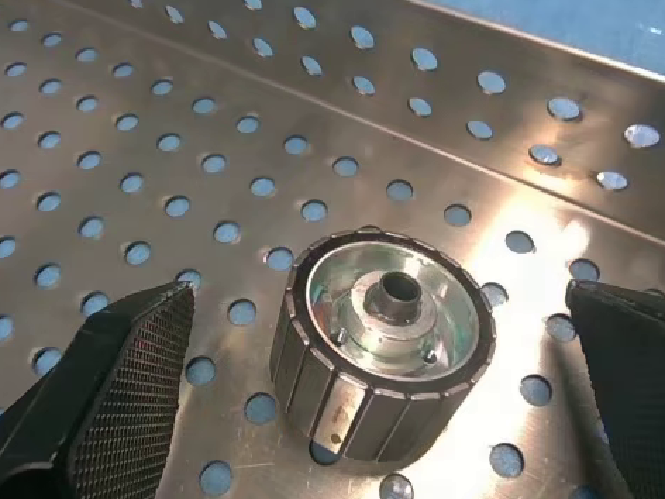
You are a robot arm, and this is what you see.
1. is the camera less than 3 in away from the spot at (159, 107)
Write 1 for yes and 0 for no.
0
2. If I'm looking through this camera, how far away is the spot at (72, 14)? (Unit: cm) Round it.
18 cm
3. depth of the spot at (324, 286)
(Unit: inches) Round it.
4 in
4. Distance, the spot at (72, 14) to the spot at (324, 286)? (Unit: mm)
143 mm
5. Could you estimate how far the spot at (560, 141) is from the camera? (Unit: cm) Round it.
13 cm
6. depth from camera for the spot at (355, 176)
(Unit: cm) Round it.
14 cm
